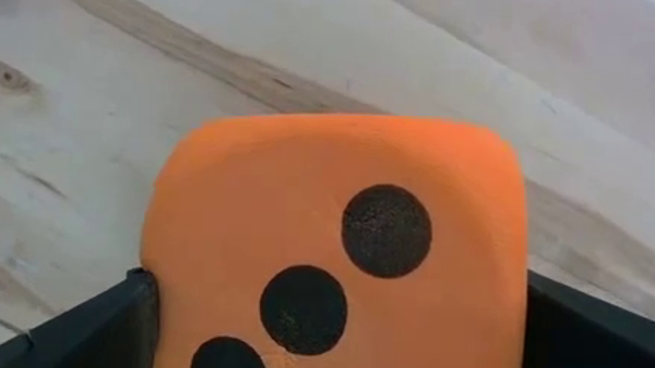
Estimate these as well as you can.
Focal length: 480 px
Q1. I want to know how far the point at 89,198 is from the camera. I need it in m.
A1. 0.155

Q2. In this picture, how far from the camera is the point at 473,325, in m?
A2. 0.087

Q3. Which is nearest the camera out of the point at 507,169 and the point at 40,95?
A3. point at 507,169

